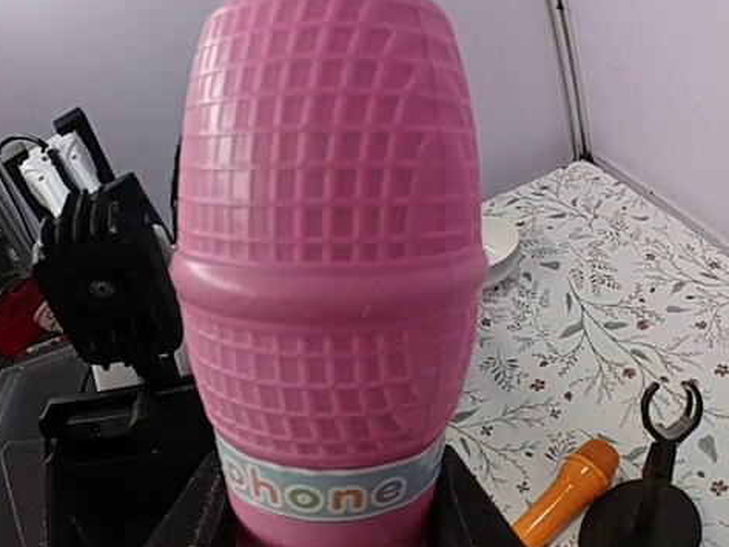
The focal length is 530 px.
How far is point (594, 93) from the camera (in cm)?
82.0
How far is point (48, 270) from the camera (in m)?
0.132
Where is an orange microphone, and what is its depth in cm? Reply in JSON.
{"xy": [587, 472], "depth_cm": 37.6}
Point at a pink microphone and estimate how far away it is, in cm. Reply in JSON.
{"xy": [330, 261], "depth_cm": 5.6}
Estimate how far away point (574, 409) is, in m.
0.482
